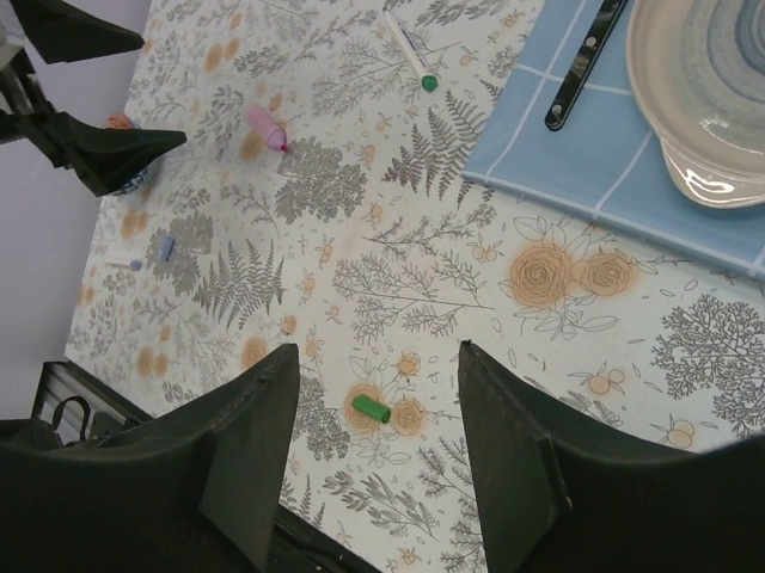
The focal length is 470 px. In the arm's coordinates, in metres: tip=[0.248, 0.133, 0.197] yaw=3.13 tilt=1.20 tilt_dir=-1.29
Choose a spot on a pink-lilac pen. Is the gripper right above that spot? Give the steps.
Pink-lilac pen: at (261, 122)
Where the gripper would land: (556, 377)
Offset right in the image ≈ -0.280 m
Offset up in the image ≈ 0.277 m
Image right, in the arm's axes = (cos(yaw), sin(yaw)) = (cos(3.13), sin(3.13)) = (-1.000, 0.012)
Image up, in the arm's axes = (-sin(yaw), cos(yaw)) = (-0.012, -1.000)
Move = offset right * image right + offset up * image up = -0.280 * (-1.000, 0.012) + 0.277 * (-0.012, -1.000) = (0.277, -0.280) m
New position = tip + move = (0.248, 0.133) + (0.277, -0.280) = (0.525, -0.147) m
Distance to move = sqrt(0.277^2 + (-0.280)^2) = 0.394 m
Lined up (within 0.02 m)? 0.394 >= 0.02, so no
